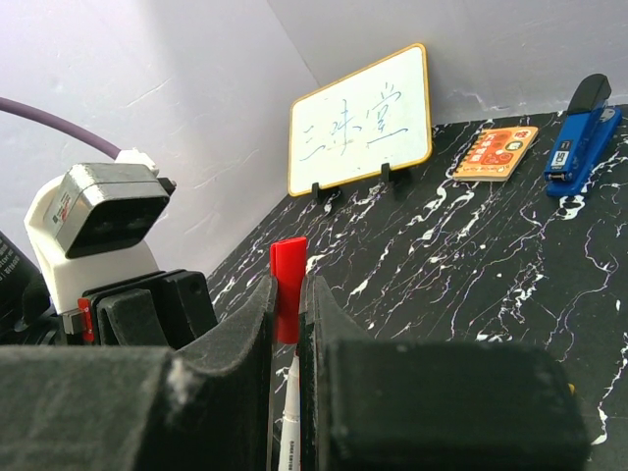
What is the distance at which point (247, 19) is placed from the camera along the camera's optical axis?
776mm

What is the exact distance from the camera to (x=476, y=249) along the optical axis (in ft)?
1.419

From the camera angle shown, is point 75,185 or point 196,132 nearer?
point 75,185

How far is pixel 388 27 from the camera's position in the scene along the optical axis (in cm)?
65.4

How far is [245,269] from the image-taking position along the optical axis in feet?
2.332

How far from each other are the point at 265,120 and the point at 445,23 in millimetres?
402

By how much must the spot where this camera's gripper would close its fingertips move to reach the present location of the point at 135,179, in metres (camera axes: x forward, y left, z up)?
(0.030, 0.076, 0.045)

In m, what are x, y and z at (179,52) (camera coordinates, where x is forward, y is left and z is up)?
(0.717, 0.254, 0.350)

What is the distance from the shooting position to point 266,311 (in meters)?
0.102

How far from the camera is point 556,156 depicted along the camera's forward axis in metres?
0.411

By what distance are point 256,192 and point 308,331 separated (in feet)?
2.541

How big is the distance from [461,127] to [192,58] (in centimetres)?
51.2

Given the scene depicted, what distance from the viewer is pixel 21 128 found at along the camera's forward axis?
1.998 feet

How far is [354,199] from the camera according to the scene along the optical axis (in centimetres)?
66.8

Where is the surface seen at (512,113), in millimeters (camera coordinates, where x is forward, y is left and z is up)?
(595, -308, 195)

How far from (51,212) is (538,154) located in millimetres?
522

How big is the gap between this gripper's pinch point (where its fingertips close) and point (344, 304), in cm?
35.0

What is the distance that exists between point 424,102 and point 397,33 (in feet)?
0.481

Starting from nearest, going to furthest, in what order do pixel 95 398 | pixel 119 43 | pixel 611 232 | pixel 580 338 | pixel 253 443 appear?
pixel 95 398 → pixel 253 443 → pixel 580 338 → pixel 611 232 → pixel 119 43

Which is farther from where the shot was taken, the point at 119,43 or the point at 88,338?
the point at 119,43

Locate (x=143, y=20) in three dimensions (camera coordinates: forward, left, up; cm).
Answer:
(67.8, 30.4, 38.9)

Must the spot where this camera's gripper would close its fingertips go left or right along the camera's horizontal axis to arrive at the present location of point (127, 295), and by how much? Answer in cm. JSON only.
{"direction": "left", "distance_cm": 7.7}

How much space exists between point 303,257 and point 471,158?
0.474 metres

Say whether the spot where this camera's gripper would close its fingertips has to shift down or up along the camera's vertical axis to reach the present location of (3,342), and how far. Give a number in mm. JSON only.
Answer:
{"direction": "down", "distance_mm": 40}

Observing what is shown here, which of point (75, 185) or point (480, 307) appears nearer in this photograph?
point (75, 185)

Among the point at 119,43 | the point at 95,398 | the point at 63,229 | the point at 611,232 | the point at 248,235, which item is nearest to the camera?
the point at 95,398

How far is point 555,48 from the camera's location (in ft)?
1.631
